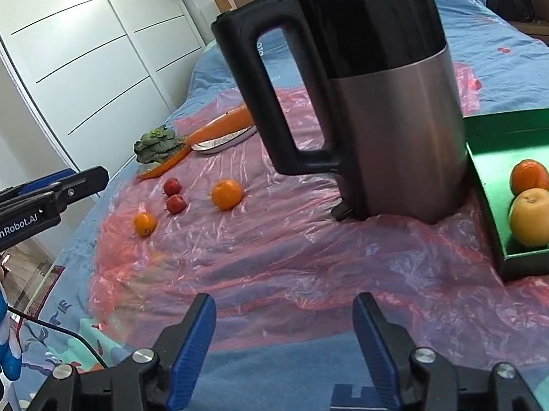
If the image were flipped vertically, which would be further left, the small orange located at x=227, y=193 or the yellow fruit located at x=534, y=213?

the small orange

If the yellow fruit located at x=534, y=213 tows the red fruit located at x=174, y=204 behind it, which way is the pair heading in the image, left or right?

right

